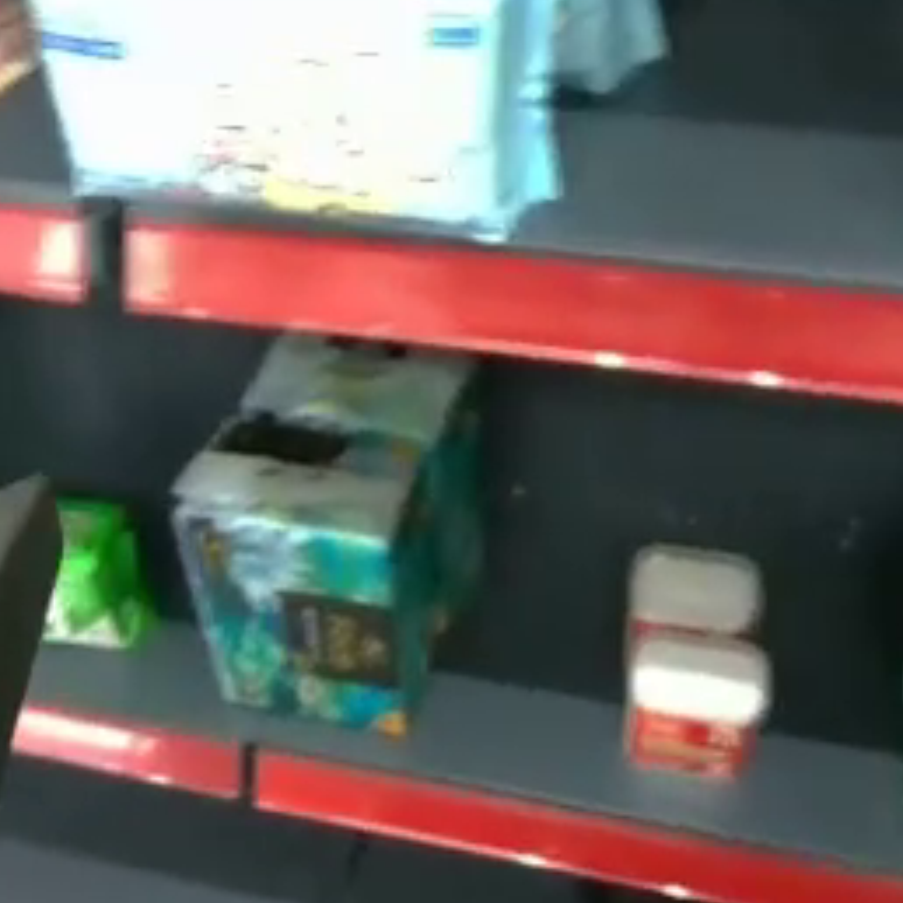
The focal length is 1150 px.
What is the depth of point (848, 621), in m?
0.84
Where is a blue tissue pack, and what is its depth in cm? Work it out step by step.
Position in the image: (299, 57)
Edge pixels: (50, 77), (547, 77)
Size in pixels = 547 − 50 = 497 px
True size ≈ 20.6 cm
Distance = focal length × true size / size in pixels = 1150 × 20.6 / 497 = 47.7 cm
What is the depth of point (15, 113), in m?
0.57
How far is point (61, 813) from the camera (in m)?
1.13
